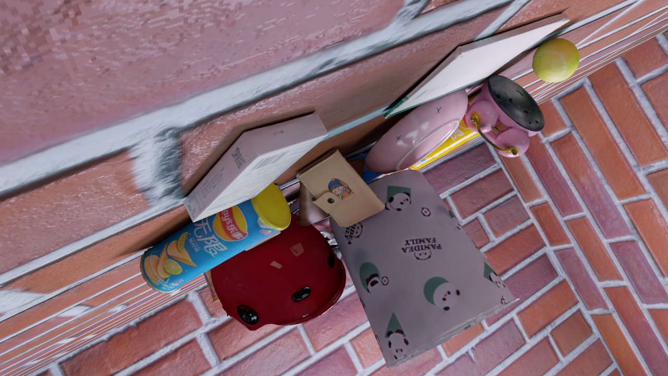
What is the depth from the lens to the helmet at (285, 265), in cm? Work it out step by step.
Opposite edges: (228, 315), (330, 245)
True span across the line of sight ≈ 20.7 cm
Span in pixels = √((330 - 228)² + (315 - 245)²) = 124 px
Focal length ≈ 480 px
Depth = focal length × true span / span in pixels = 480 × 20.7 / 124 = 80.1 cm
